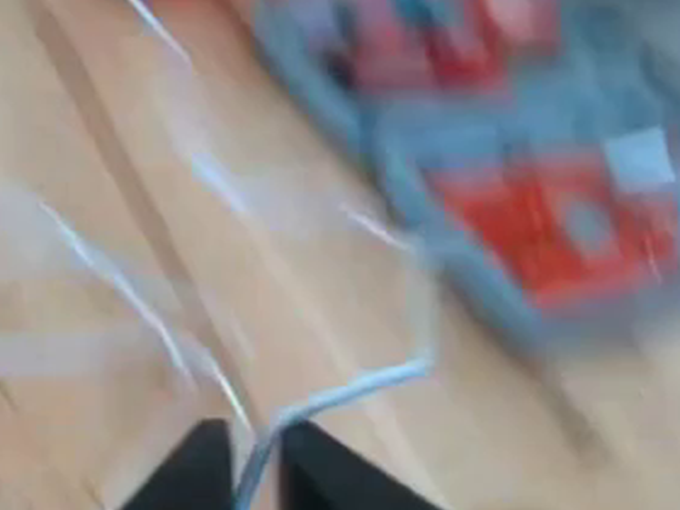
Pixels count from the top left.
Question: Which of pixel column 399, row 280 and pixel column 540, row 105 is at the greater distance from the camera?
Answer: pixel column 540, row 105

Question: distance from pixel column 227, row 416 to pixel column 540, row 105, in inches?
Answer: 10.7 inches

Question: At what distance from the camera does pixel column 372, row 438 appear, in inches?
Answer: 11.5 inches

